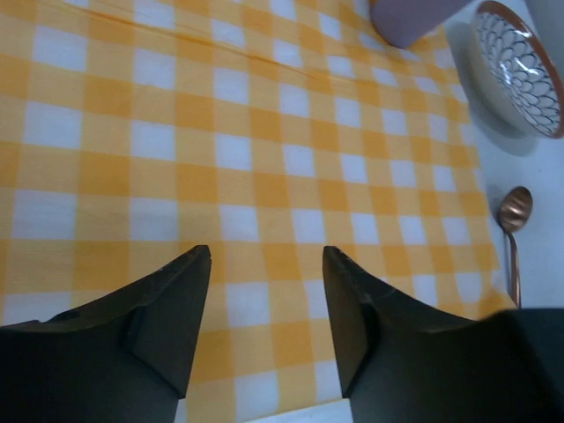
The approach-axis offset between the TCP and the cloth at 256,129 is 12.1 centimetres.
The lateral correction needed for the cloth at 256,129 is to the left.
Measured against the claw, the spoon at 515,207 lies right.
